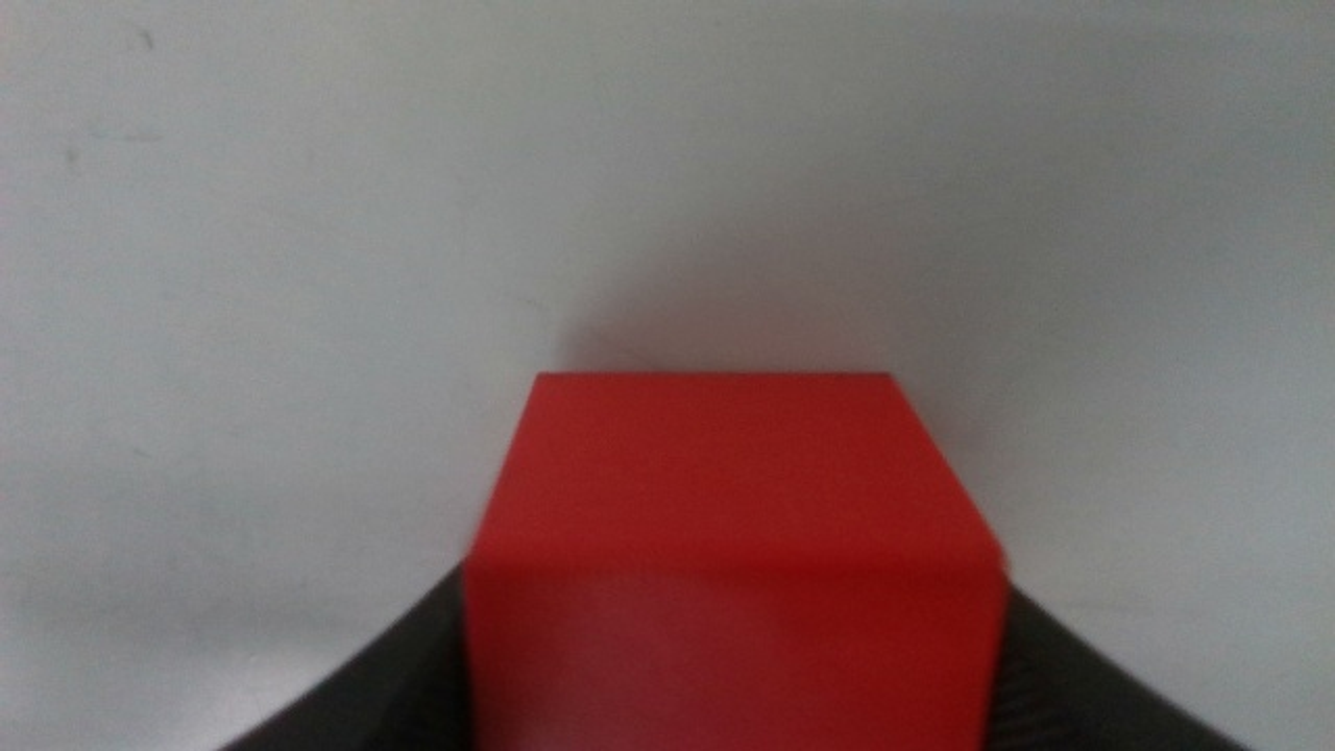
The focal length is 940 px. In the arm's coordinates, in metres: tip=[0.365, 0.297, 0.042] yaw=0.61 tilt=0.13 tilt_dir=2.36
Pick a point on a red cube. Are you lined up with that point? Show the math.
Red cube: pixel (729, 530)
Where the gripper would land: (708, 559)
Gap right in the picture ≈ 0.002 m
Gap up in the picture ≈ 0.023 m
Picture right, in the arm's axes = (cos(yaw), sin(yaw)) = (cos(0.61), sin(0.61)) = (0.820, 0.573)
Picture up, in the arm's axes = (-sin(yaw), cos(yaw)) = (-0.573, 0.820)
Move = gap right × picture right + gap up × picture up = 0.002 × (0.820, 0.573) + 0.023 × (-0.573, 0.820) = (-0.012, 0.020) m
Goal = tip + move = (0.365, 0.297) + (-0.012, 0.020) = (0.353, 0.317) m
Length of the move = √((-0.012)² + 0.020²) = 0.023 m
Lined up (within 0.02 m)? 0.023 ≥ 0.02, so no
